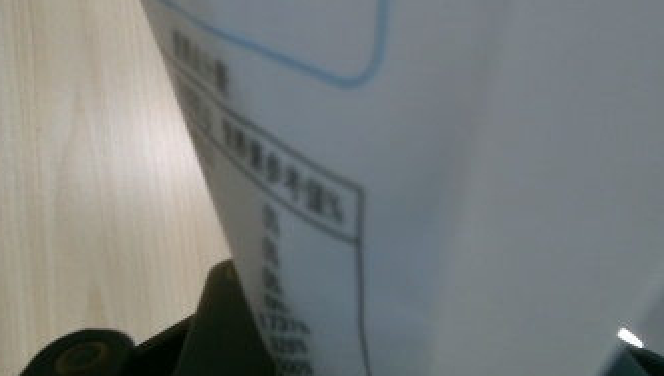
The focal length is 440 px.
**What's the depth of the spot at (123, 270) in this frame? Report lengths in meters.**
0.212 m.

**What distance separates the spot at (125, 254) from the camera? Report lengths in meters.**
0.215 m.

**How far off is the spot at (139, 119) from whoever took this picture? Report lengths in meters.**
0.236 m.

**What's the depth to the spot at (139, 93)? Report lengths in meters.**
0.238 m.

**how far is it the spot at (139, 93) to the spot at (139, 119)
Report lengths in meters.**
0.015 m.

